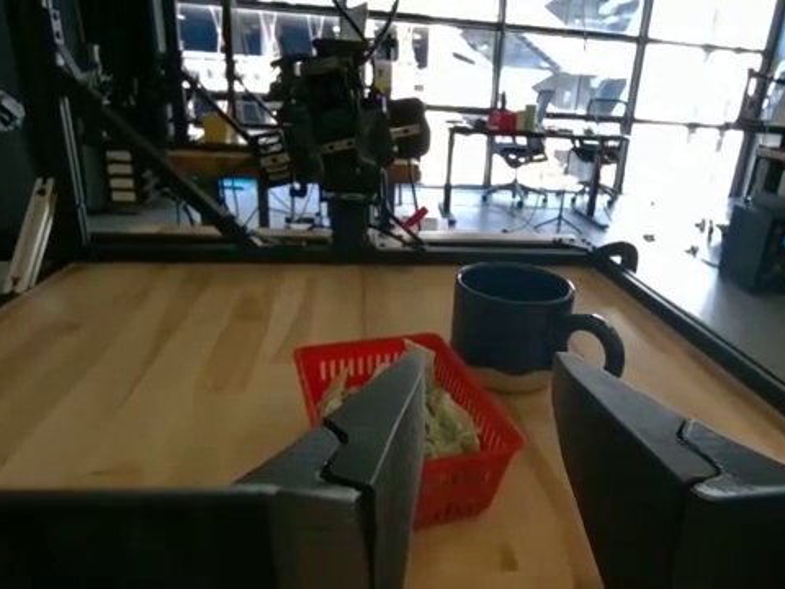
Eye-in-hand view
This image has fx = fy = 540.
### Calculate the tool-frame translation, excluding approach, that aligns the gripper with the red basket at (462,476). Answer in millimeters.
4 millimeters to the left, then 145 millimeters down.

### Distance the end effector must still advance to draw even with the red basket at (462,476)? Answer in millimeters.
Approx. 146 millimeters.

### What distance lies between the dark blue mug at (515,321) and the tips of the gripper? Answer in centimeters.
Approx. 32.1 centimeters.

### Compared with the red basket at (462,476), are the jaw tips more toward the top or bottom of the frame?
Top.

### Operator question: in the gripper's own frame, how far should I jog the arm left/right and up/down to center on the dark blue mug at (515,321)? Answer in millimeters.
41 millimeters to the right, then 117 millimeters down.

